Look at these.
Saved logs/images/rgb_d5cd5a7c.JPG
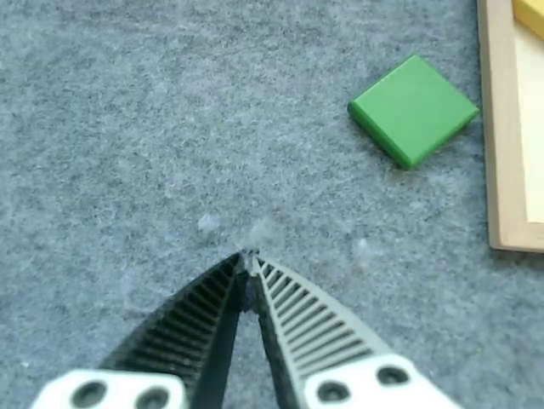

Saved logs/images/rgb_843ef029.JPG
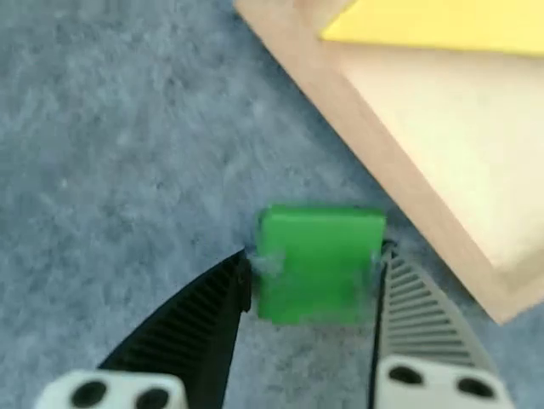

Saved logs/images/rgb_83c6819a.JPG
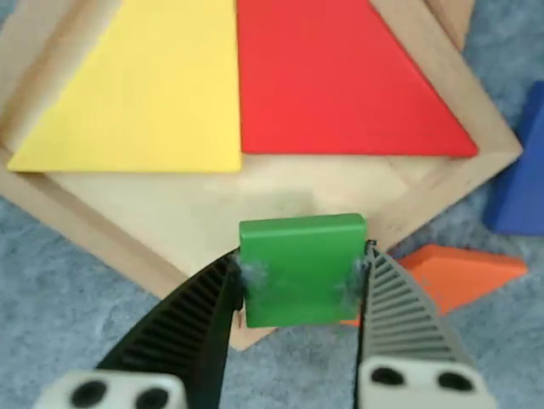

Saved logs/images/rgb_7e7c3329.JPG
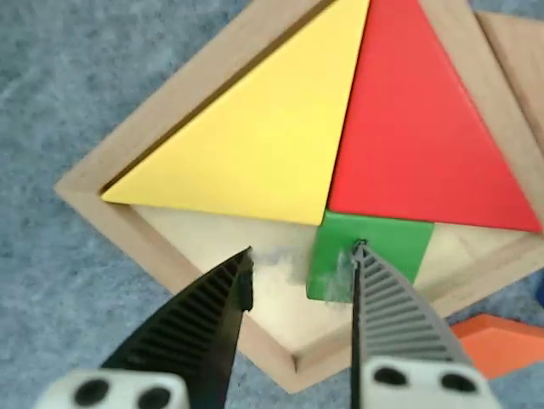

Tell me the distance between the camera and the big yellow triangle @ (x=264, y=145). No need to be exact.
11cm.
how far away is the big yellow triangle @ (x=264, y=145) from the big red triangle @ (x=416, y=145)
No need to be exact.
4cm.
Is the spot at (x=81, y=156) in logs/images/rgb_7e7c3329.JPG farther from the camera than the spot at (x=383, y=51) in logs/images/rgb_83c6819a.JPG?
Yes.
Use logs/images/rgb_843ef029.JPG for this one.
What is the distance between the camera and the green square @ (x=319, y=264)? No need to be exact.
11cm.
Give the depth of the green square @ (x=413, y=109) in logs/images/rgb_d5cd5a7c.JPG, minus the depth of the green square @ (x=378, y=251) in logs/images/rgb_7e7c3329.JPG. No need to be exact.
2cm.
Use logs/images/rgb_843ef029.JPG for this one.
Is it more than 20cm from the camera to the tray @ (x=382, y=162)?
No.
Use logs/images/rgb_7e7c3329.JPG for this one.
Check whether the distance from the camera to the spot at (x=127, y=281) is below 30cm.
Yes.
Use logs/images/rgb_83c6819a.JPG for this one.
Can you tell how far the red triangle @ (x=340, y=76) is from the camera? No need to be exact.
10cm.
